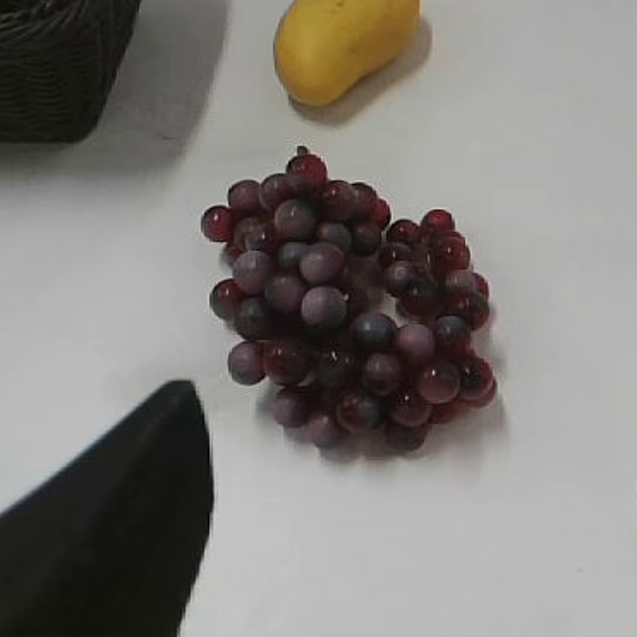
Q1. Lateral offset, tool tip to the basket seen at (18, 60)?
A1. left by 20.0 cm

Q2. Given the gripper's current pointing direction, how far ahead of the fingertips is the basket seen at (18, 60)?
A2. ~33.3 cm

